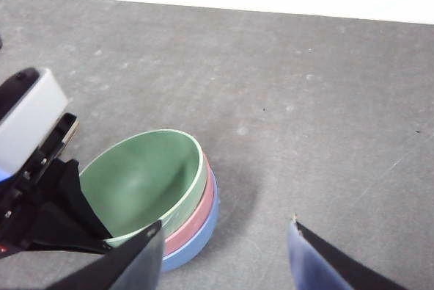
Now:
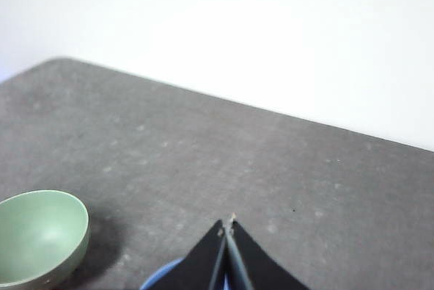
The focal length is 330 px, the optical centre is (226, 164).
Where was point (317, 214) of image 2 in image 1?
[287, 108]
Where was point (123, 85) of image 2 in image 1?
[74, 11]
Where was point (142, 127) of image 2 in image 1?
[99, 51]
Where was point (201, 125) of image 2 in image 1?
[161, 39]
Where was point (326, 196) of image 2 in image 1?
[297, 89]
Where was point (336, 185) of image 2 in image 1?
[308, 76]
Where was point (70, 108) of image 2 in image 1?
[23, 45]
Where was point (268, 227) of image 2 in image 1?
[239, 130]
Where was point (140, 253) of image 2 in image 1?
hidden
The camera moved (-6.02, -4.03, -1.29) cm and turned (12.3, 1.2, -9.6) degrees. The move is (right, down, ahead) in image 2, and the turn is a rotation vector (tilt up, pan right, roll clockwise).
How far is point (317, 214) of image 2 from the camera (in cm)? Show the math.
In image 1: (287, 108)
Lens distortion: small
Corrected for the turn = (287, 108) rotated by (-12.3, -1.2, 9.6) degrees = (282, 189)
Parallax in x = 282 - 317 = -35 px
Pixels from centre = 282 - 226 = 56 px
Depth = (focal length × move right - pixels from centre × move ahead) / parallax = (330 × (-6.02) - 56 × (-1.29)) / (-35) = (-1986.6 - (-72.24)) / (-35) = -1914.36 / (-35) = 54.7 cm
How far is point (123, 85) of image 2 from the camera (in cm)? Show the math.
In image 1: (74, 11)
Lens distortion: small
Corrected for the turn = (74, 11) rotated by (-12.3, -1.2, 9.6) degrees = (98, 68)
Parallax in x = 98 - 123 = -25 px
Pixels from centre = 98 - 226 = -128 px
Depth = (focal length × move right - pixels from centre × move ahead) / parallax = (330 × (-6.02) - (-128) × (-1.29)) / (-25) = (-1986.6 - 165.12) / (-25) = -2151.72 / (-25) = 86.1 cm
